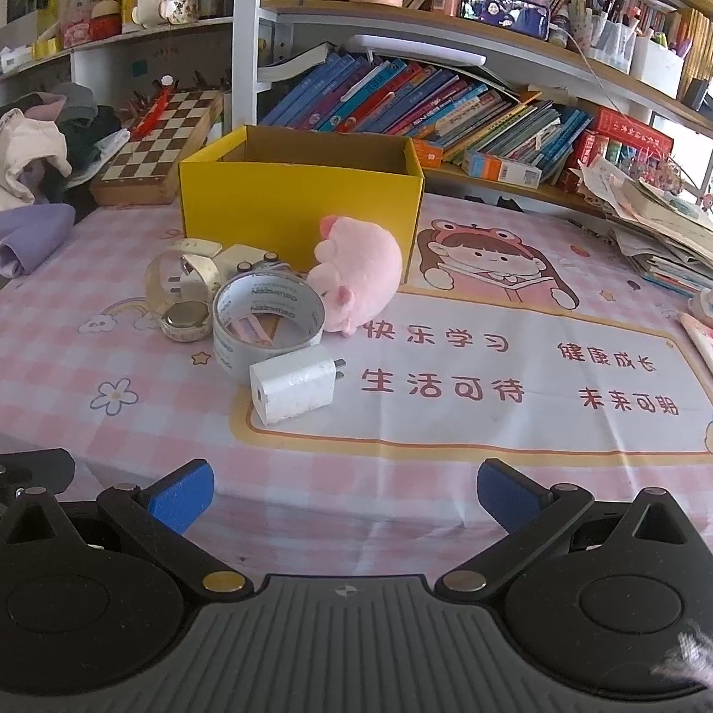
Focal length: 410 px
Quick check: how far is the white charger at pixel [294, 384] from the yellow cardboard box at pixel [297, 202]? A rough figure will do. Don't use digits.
twenty centimetres
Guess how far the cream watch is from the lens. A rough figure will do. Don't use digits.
thirty-two centimetres
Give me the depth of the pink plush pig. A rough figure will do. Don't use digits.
thirty-two centimetres
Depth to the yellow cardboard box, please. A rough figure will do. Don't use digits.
thirty-six centimetres
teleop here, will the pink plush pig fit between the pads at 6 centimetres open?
no
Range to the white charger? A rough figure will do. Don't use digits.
twenty-five centimetres
